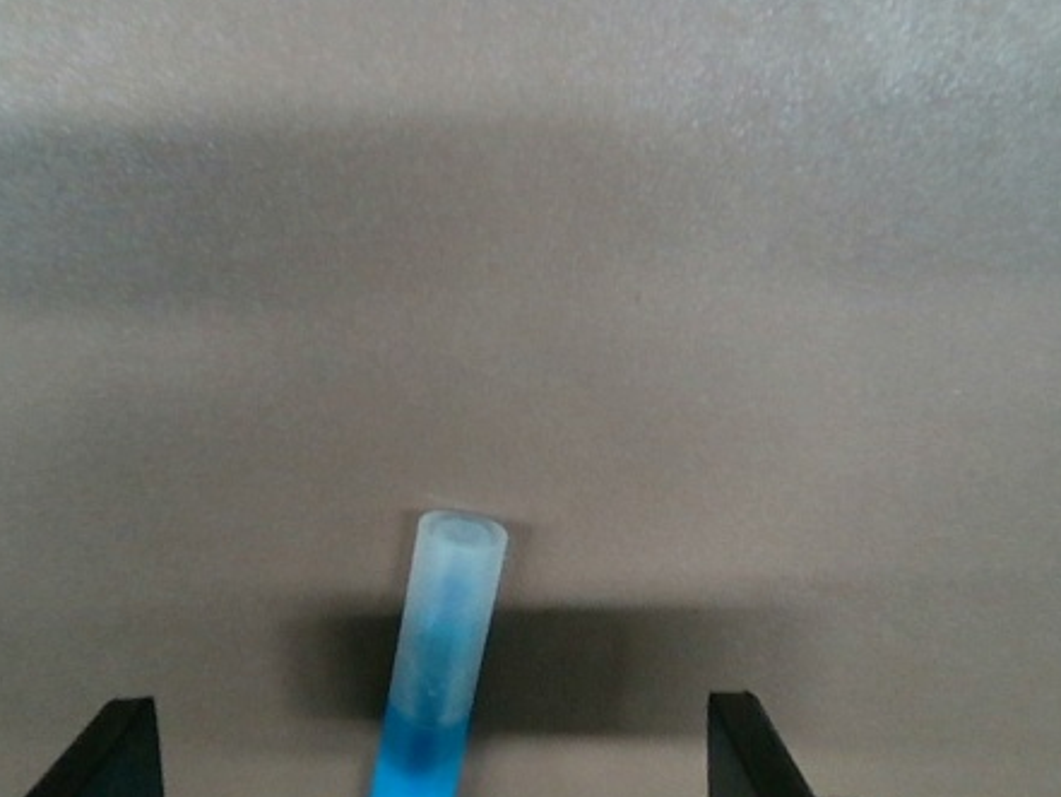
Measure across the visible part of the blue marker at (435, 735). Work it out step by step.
Real span ≈ 1.5 cm
Edge pixels: (382, 725), (467, 741)
Apparent span = sqrt((467 - 382)^2 + (741 - 725)^2) = 86 px
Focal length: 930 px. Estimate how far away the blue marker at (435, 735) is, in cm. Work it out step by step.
Distance from the camera = focal length * real span / apparent span = 930 * 1.5 / 86 = 16.2 cm
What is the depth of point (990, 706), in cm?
16.4
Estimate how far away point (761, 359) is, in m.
0.15
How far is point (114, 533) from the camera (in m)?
0.16
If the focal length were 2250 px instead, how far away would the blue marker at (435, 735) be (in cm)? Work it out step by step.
Distance from the camera = focal length * real span / apparent span = 2250 * 1.5 / 86 = 39.2 cm
